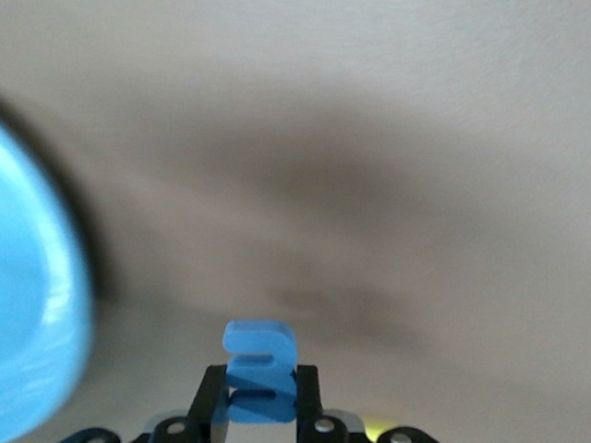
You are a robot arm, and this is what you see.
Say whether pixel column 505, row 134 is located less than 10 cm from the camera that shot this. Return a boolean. False
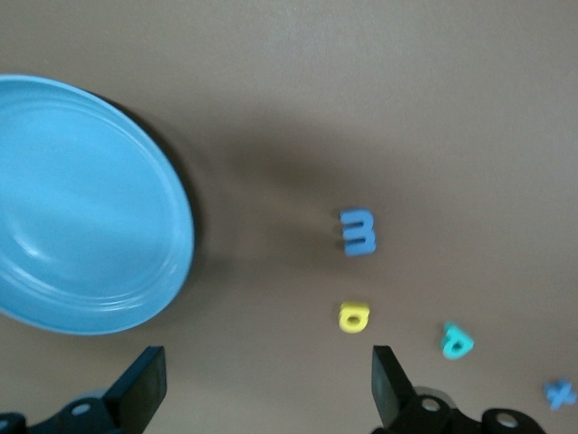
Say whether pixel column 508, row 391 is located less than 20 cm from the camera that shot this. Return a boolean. False
